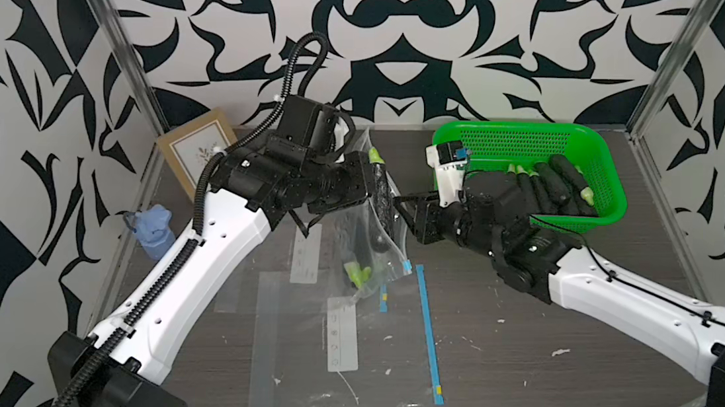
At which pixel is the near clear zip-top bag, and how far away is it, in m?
(320, 341), 0.897 m
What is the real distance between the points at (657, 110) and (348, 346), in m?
0.903
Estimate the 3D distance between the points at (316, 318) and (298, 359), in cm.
8.0
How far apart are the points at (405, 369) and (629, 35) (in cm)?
83.4
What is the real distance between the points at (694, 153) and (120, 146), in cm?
123.4
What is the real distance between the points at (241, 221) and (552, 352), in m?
0.655
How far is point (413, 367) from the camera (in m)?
0.875
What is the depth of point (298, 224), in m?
0.604
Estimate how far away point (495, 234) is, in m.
0.617
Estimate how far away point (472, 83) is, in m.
1.176
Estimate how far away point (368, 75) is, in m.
1.158
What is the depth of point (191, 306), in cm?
45.5
